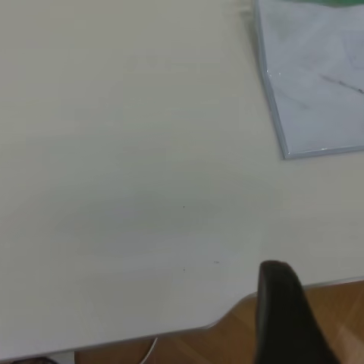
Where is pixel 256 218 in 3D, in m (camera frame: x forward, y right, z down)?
(0.497, 0.080, 0.039)

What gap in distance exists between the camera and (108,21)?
0.61m

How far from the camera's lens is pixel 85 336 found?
0.44 m

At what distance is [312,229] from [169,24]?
0.32m

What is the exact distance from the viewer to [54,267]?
463 mm

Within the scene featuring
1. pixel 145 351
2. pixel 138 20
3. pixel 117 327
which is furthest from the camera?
pixel 145 351

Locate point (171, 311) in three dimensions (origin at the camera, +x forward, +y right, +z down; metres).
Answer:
(0.449, -0.011, 0.126)

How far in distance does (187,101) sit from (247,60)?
0.10m

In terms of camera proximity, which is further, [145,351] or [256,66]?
[145,351]

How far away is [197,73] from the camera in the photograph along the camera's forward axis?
57.8 centimetres

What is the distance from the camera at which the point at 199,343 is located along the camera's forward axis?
1259 millimetres

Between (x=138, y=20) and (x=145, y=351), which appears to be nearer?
(x=138, y=20)

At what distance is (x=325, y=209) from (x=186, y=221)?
15.1 centimetres

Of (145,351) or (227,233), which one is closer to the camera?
(227,233)

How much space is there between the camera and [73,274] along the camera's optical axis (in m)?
0.46

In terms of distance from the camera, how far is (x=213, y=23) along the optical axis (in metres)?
0.62

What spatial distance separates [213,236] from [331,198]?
139mm

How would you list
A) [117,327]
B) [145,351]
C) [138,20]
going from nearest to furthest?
[117,327] → [138,20] → [145,351]

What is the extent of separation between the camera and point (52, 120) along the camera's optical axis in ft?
1.76

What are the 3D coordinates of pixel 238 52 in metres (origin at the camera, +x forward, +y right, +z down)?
(0.596, 0.072, -0.165)

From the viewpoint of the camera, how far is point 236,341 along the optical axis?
1.26 meters

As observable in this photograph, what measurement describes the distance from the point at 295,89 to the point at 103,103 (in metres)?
0.23

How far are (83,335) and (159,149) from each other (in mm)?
215
